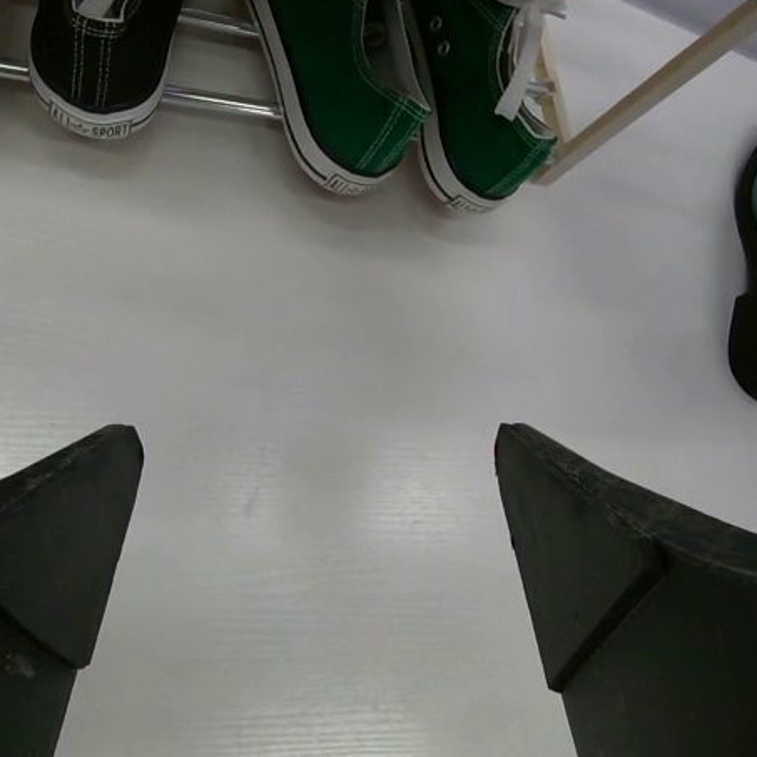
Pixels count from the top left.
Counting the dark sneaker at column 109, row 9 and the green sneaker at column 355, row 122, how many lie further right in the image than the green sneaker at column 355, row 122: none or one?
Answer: none
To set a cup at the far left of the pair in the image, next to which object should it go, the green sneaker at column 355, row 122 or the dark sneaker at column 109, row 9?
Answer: the dark sneaker
